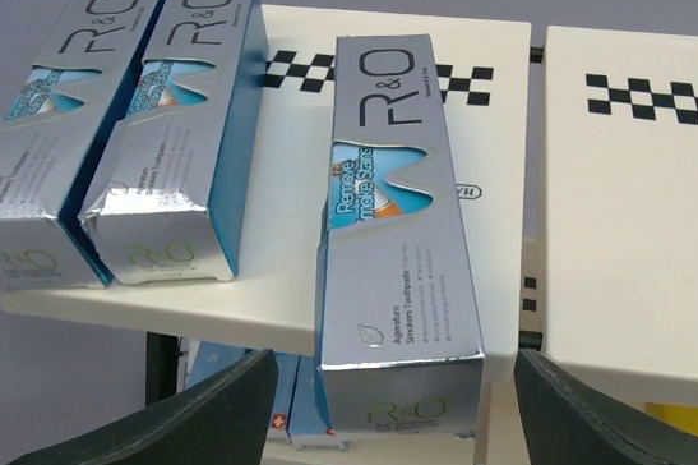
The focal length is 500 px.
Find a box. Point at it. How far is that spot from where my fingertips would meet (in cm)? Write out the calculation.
Where the fingertips would meet: at (390, 359), depth ≈ 14.9 cm
Box: at (162, 213), depth ≈ 17.6 cm
Forward = object depth - fingertip depth = 17.6 - 14.9 = 2.7 cm
Right of the fingertips ≈ -8.2 cm
Down from the fingertips ≈ -4.8 cm
Distance = sqrt(forward^2 + right^2 + down^2) = sqrt(2.7^2 + (-8.2)^2 + (-4.8)^2) = 9.9 cm
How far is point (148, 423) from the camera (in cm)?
9.0
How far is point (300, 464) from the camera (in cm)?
36.9
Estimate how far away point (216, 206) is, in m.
0.185
